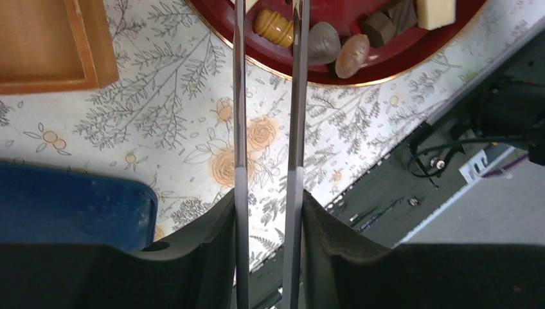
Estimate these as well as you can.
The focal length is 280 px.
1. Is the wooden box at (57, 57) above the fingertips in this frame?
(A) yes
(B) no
(A) yes
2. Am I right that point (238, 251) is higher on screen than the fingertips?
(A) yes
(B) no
(B) no
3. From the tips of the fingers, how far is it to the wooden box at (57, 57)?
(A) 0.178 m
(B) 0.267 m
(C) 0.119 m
(A) 0.178 m
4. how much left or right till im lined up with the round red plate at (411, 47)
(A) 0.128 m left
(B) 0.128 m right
(B) 0.128 m right
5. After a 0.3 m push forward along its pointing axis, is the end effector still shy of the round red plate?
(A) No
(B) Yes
(A) No
